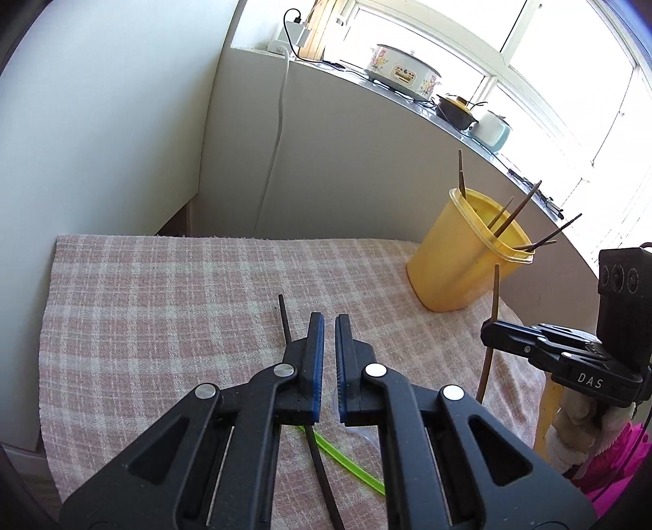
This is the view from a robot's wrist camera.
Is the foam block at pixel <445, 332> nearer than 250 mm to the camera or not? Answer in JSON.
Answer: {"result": null}
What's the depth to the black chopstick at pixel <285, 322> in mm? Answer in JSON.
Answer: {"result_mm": 227}
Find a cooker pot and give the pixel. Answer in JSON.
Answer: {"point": [401, 71]}
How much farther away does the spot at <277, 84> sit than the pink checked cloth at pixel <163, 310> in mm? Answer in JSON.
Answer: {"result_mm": 136}
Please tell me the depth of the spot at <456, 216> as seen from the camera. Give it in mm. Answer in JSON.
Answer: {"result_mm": 253}
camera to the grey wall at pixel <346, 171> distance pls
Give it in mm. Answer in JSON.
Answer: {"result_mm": 405}
